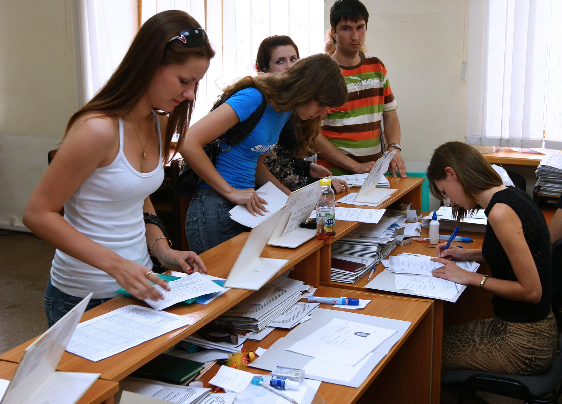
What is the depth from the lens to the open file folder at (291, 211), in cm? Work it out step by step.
Opposite edges: (317, 181), (286, 247)
Actual size across the view: about 26.4 cm
Size in the image = sqrt((317 - 286)^2 + (247 - 181)^2) = 73 px
Focal length: about 510 px
Depth = focal length * actual size / size in the image = 510 * 26.4 / 73 = 184.4 cm
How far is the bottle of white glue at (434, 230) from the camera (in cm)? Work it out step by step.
Opposite edges: (434, 211), (434, 244)
Actual size across the view: about 16.6 cm
Size in the image = 244 - 211 = 33 px
Depth = focal length * actual size / size in the image = 510 * 16.6 / 33 = 256.5 cm
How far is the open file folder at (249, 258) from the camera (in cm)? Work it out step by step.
Opposite edges: (284, 206), (241, 288)
Actual size across the view: about 28.0 cm
Size in the image = sqrt((284 - 241)^2 + (288 - 206)^2) = 93 px
Depth = focal length * actual size / size in the image = 510 * 28.0 / 93 = 153.5 cm
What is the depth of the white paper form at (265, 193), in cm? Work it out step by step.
Opposite edges: (238, 222), (281, 190)
Actual size across the view: about 21.6 cm
Size in the image = sqrt((281 - 238)^2 + (222 - 190)^2) = 54 px
Depth = focal length * actual size / size in the image = 510 * 21.6 / 54 = 204.0 cm
